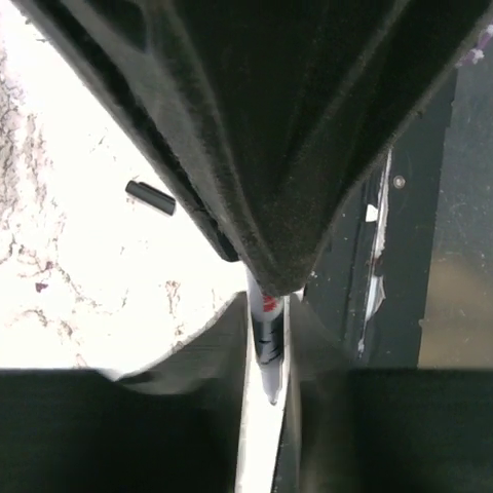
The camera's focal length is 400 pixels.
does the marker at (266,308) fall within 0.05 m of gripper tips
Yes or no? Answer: Yes
